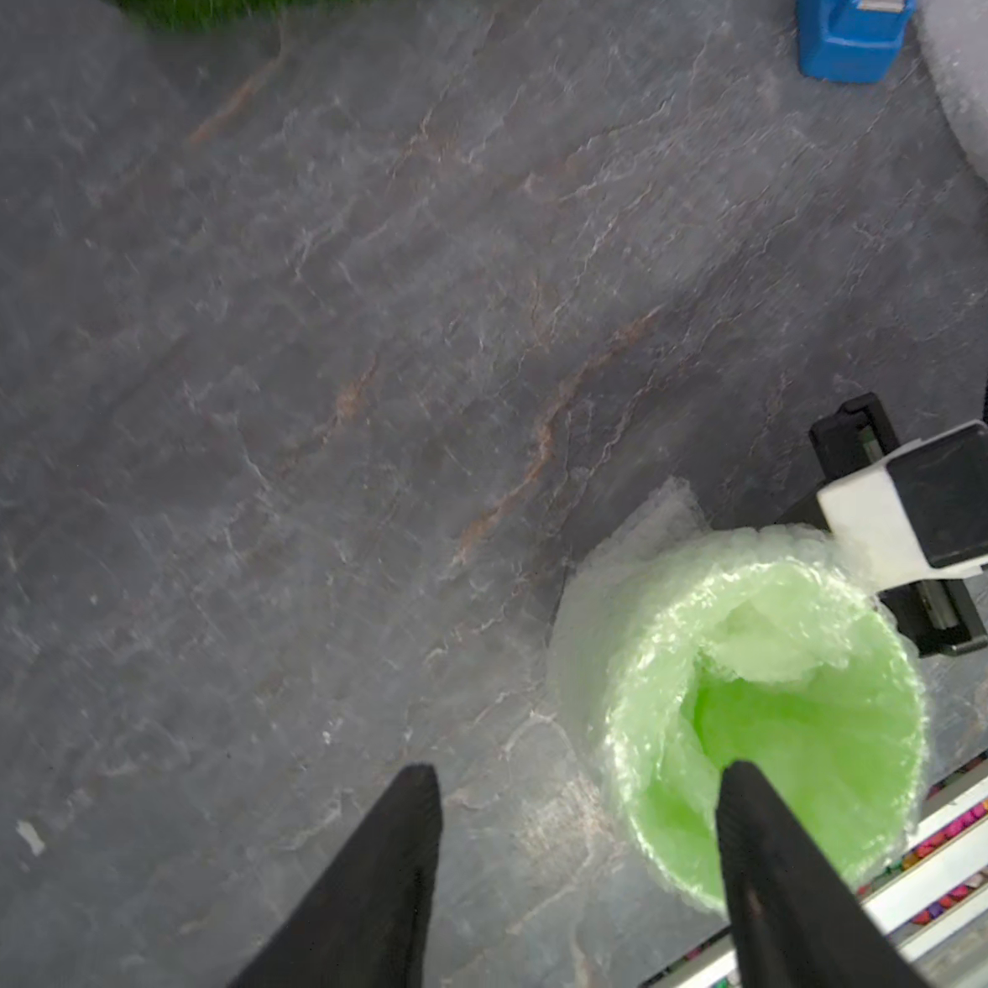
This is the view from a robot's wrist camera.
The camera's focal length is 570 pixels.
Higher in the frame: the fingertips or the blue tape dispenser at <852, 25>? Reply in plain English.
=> In the frame, the blue tape dispenser at <852, 25> appears higher than the fingertips.
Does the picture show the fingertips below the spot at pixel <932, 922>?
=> No.
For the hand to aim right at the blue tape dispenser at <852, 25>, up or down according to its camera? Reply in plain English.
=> Judging by the wrist camera, the tool tip reaches alignment with the blue tape dispenser at <852, 25> by moving up.
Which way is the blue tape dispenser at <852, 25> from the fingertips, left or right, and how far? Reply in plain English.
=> The off-center distance of the blue tape dispenser at <852, 25> from the gripper centerline is 15.7 cm right.
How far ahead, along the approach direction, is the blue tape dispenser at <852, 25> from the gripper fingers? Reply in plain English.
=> Ignoring sideways offset, the blue tape dispenser at <852, 25> is ahead of the fingertips along the approach axis by 32.1 cm.
